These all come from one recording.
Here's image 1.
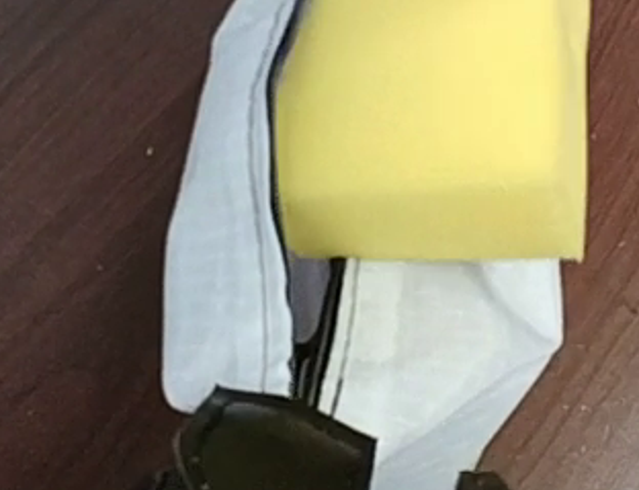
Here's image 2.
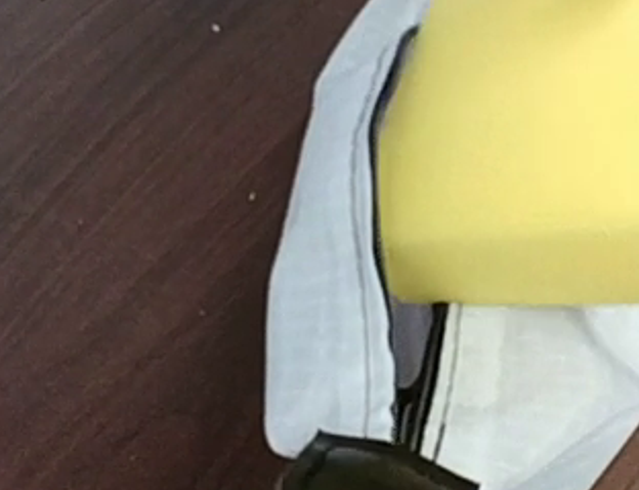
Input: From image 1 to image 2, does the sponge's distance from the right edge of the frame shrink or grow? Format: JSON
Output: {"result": "shrink"}
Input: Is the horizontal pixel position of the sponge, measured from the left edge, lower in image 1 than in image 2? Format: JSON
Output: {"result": "yes"}
